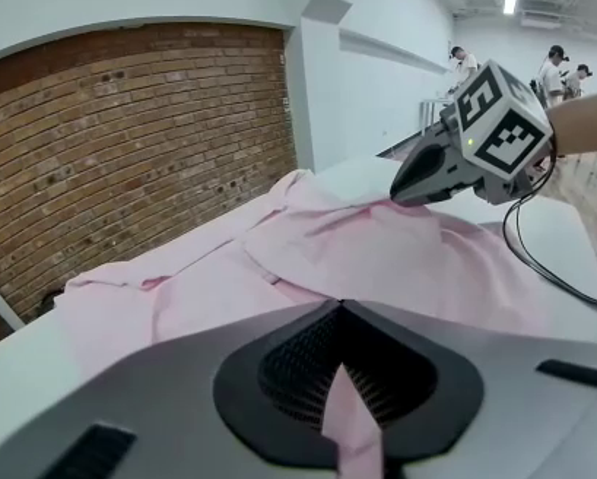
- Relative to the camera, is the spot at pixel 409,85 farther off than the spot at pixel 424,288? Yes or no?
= Yes.
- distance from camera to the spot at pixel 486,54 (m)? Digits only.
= 2.86
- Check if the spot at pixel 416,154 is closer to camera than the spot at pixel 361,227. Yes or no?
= Yes.
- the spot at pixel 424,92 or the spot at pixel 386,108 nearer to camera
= spot at pixel 386,108
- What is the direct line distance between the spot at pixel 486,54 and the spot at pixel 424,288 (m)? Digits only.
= 6.61
